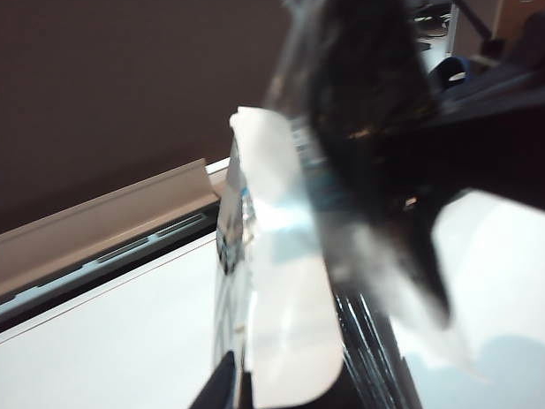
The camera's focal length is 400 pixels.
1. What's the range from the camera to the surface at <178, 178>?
56.5 cm.
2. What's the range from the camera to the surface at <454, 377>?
32.5 cm.
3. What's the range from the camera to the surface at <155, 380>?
35.2 cm.
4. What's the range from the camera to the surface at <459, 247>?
44.8 cm.
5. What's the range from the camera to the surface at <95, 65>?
47.6 cm.
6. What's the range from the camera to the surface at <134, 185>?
53.5 cm.
